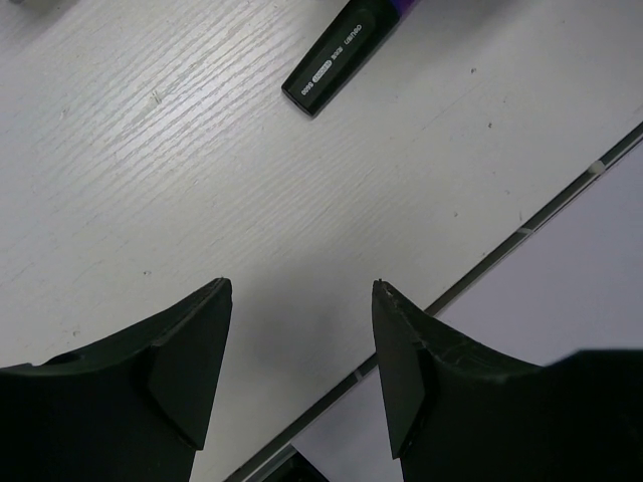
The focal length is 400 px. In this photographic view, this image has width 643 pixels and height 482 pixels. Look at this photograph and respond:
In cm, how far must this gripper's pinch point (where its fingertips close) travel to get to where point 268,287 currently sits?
9.4

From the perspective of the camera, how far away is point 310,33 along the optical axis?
0.222 meters

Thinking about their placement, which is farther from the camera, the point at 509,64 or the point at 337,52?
the point at 509,64

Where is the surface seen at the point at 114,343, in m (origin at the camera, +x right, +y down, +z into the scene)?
(-0.043, 0.021, 0.085)

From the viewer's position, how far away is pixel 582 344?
281mm

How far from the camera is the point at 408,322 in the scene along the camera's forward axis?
99 millimetres

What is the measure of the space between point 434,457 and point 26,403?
6.7 centimetres

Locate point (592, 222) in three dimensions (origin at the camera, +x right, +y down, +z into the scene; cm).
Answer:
(19.1, -1.5, 26.7)

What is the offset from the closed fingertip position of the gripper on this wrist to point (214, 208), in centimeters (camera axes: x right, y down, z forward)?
(-5.2, -3.8, 7.9)

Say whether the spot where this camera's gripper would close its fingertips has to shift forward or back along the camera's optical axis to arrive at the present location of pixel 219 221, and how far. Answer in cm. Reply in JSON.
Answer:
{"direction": "forward", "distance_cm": 8.0}

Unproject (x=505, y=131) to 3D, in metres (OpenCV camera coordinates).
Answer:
(0.122, -0.072, 0.249)

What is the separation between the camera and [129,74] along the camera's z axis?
0.210m

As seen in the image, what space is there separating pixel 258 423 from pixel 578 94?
0.973ft

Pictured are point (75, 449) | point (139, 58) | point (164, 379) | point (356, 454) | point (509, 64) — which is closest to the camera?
point (75, 449)

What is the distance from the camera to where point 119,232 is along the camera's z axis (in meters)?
0.222

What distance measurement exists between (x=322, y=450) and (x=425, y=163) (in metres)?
0.198

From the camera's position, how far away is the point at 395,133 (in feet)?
0.780

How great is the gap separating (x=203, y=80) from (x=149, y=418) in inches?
7.44

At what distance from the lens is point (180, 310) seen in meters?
0.108

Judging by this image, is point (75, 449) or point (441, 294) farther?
point (441, 294)

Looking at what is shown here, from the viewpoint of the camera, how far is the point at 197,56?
214 mm

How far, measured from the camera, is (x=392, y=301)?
0.386ft

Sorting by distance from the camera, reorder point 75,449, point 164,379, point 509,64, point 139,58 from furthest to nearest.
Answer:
point 509,64 > point 139,58 > point 164,379 > point 75,449

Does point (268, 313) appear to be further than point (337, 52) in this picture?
Yes

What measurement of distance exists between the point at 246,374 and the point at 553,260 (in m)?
0.218

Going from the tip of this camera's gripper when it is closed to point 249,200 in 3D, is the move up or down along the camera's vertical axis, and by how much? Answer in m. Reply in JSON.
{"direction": "up", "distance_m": 0.043}

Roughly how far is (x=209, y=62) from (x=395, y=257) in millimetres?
157
